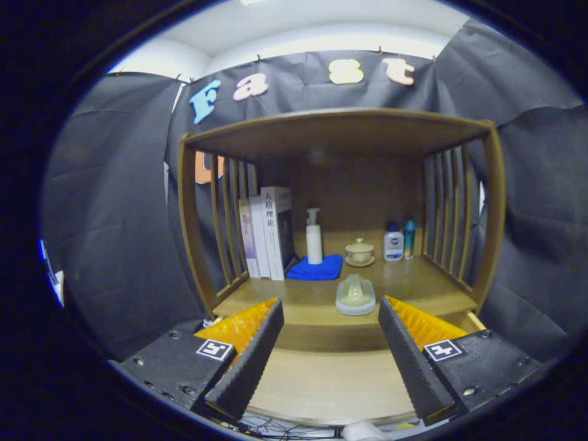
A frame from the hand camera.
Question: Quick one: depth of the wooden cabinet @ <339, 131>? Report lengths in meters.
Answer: 0.316 meters

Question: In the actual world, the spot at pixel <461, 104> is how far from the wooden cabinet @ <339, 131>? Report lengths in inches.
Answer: 34.2 inches

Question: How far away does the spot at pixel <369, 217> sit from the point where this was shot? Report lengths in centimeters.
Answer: 56.4 centimeters

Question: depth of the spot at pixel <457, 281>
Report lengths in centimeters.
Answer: 30.6 centimeters

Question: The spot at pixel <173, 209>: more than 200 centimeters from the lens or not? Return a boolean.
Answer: false

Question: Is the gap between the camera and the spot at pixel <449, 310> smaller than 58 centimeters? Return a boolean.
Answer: true

